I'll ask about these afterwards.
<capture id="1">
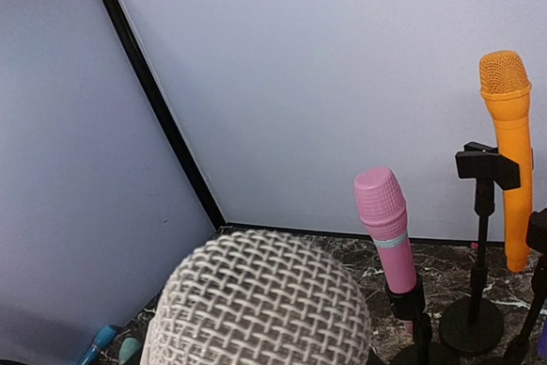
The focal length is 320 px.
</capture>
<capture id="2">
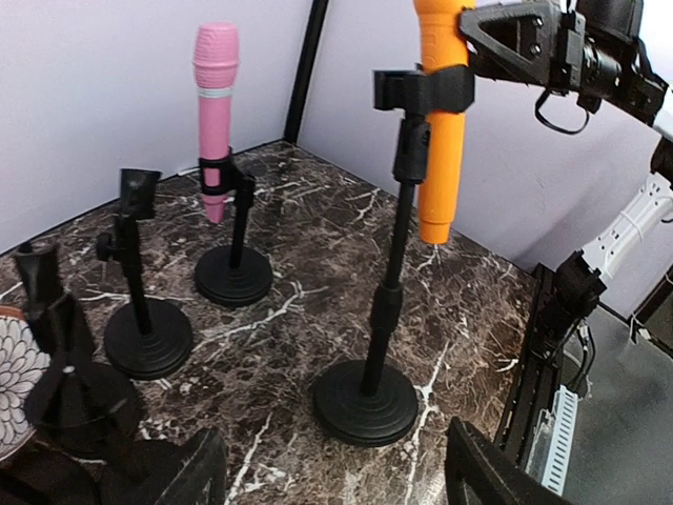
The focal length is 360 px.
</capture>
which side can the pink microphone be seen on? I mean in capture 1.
Right

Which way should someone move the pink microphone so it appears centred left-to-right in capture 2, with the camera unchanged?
Right

